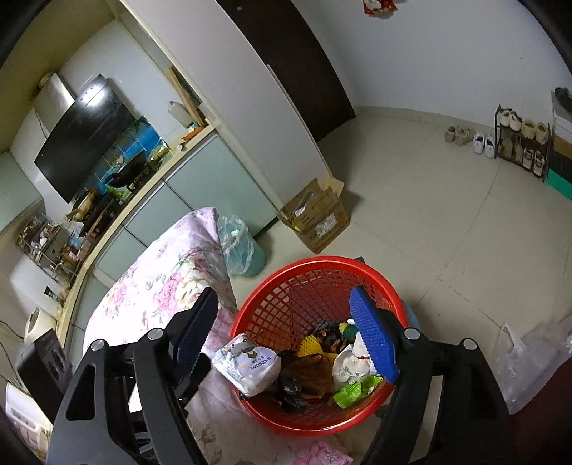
The image puts the green wrapper at (352,392) at a depth of 0.188 m.
Of the two, the spot at (427,195) and the red basket at (315,279), the farther is the spot at (427,195).
The estimated depth of the spot at (327,103) from the camera is 1.847 m.
The distance from the camera to the spot at (373,74) is 1.410 m.
